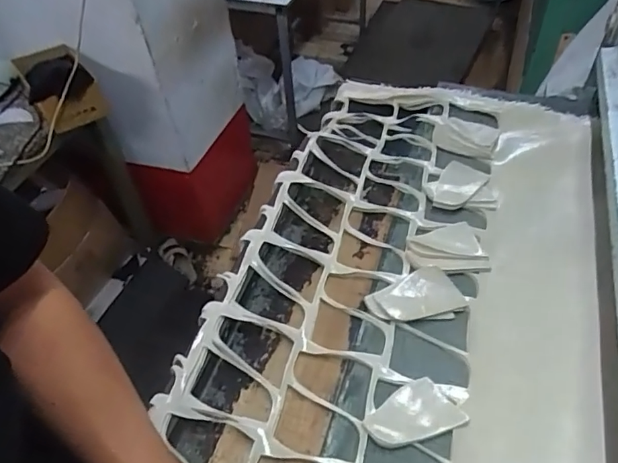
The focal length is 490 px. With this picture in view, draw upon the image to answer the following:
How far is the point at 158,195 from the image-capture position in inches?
80.59

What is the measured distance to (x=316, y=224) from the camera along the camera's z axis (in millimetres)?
707

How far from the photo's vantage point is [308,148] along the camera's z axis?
0.783 meters

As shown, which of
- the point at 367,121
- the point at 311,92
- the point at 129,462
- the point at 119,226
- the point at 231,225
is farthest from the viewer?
the point at 311,92

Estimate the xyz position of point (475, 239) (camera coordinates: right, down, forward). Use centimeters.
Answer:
(22.9, 1.1, 65.9)

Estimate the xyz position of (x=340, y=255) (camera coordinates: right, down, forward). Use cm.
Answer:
(4.3, 3.4, 67.3)

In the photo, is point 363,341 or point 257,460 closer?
point 257,460

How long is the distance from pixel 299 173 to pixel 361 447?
1.307 feet

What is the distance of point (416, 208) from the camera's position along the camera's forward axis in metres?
0.716

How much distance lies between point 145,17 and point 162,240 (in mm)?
983

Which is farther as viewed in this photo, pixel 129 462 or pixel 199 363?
pixel 199 363

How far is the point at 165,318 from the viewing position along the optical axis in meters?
1.945

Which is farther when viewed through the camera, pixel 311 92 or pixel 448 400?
pixel 311 92

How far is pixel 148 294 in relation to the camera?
6.450 ft

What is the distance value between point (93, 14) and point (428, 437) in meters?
1.511

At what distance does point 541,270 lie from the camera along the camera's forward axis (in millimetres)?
600

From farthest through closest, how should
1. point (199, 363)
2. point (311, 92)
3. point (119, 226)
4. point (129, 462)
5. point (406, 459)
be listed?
point (311, 92) → point (119, 226) → point (199, 363) → point (406, 459) → point (129, 462)

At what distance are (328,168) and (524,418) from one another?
449mm

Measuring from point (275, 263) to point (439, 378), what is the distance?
26.5 centimetres

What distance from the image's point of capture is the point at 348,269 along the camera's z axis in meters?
0.647

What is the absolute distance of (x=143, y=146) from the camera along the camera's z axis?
1.802m

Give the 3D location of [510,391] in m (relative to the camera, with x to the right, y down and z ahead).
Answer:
(0.221, 0.176, 0.523)

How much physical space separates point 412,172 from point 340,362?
0.346m
